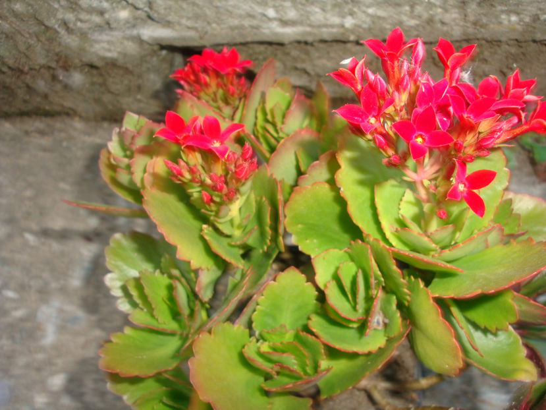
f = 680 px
whether the surface at (447,180) is farther from the viewer than the green leaf near (176,217)
Format: JSON
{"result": false}
In this picture, how far from the camera is the surface at (390,4)? (Unit: centimetres) Format: JSON
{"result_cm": 38.6}
How much further away from here is the surface at (506,65) than the surface at (157,150)? (Unit: centimetres) Format: JSON
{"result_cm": 6.9}
Length of the straight line joining the green leaf near (176,217) and the leaf rosette near (354,300)? (Unit: centimetres) Format: JSON
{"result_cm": 9.3}
Give me the range from the camera to the leaf rosette near (354,300). (Unit: centimetres) Format: JSON
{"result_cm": 31.0}
